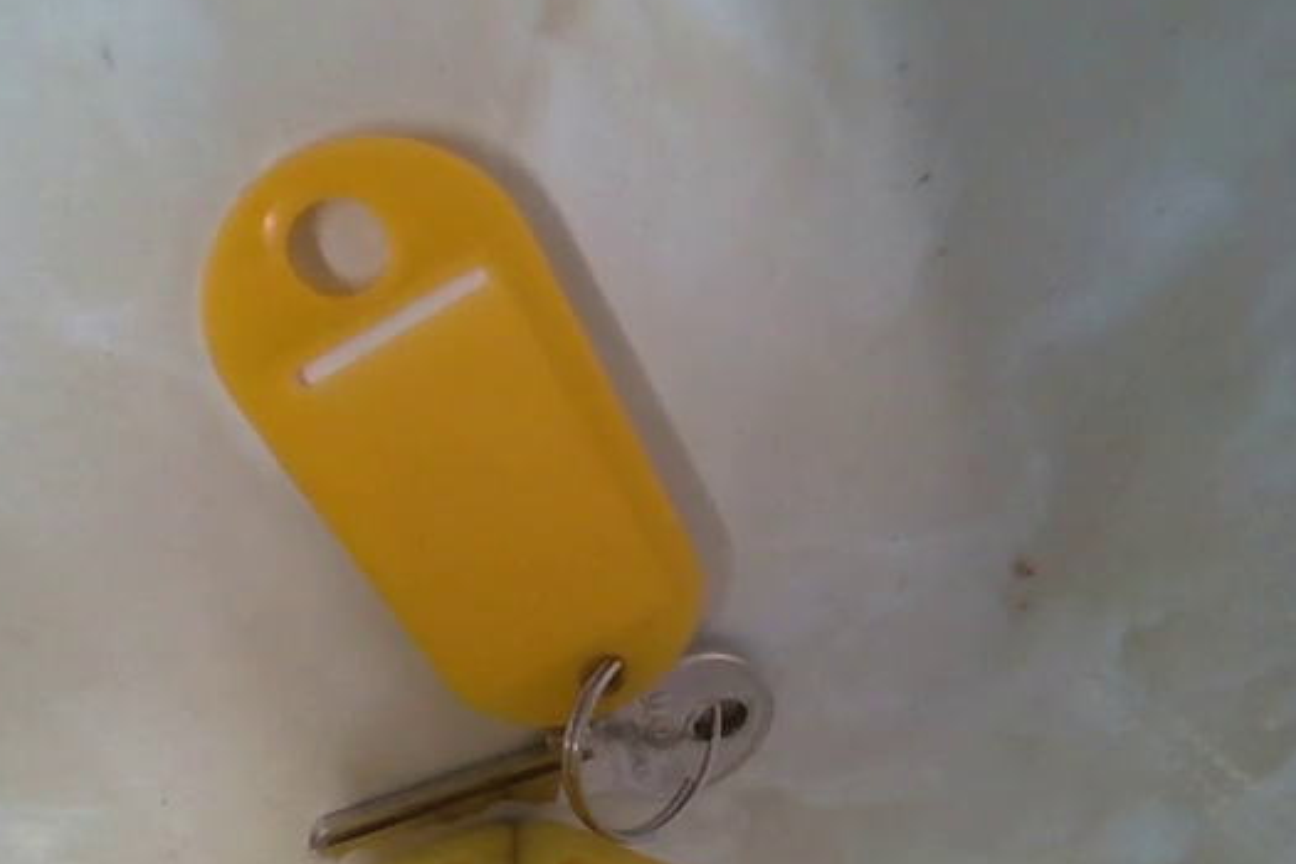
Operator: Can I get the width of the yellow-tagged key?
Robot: About 0.9 inches across.
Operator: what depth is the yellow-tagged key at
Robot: Maybe 2.6 inches.
